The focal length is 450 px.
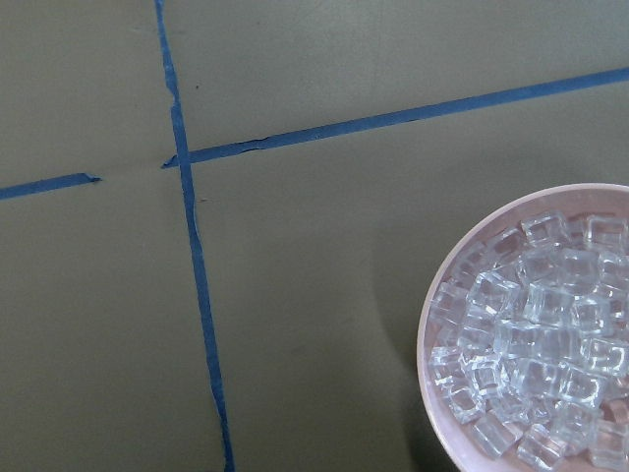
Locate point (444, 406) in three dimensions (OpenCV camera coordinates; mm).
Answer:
(87, 116, 306)

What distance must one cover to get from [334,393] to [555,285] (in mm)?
183

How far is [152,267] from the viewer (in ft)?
1.246

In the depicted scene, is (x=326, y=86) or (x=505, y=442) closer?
(x=505, y=442)

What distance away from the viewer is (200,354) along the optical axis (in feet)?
1.226

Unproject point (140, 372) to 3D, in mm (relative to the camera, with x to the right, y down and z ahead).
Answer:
(-146, 114, 377)

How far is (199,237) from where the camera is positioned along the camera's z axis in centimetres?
37.8

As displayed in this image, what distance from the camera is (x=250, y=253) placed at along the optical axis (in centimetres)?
37.4

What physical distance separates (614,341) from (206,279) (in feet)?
0.981

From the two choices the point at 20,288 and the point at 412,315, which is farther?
the point at 20,288

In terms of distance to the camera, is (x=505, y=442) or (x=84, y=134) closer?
(x=505, y=442)

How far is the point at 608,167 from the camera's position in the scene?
35.6cm

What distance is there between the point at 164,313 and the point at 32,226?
138 mm

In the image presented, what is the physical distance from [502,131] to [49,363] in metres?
0.421

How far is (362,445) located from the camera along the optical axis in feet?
1.183

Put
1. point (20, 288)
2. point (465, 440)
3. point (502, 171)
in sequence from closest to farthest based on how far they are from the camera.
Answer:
point (465, 440), point (502, 171), point (20, 288)

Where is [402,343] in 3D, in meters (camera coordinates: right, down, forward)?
(0.069, 0.087, 0.362)

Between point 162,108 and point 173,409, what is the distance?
25.1 centimetres

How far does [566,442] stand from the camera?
30.5cm

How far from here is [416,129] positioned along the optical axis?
1.208ft

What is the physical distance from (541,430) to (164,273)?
0.304m

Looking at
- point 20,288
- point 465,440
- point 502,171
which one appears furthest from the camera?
point 20,288

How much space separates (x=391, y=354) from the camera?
0.362 meters
